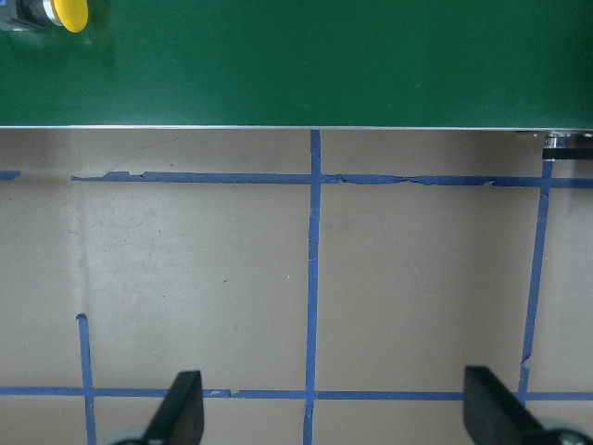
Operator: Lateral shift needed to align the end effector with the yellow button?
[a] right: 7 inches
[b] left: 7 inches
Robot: b
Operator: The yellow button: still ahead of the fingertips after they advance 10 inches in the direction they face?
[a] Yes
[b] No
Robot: b
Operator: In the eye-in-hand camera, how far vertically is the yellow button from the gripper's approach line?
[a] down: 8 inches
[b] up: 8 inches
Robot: b
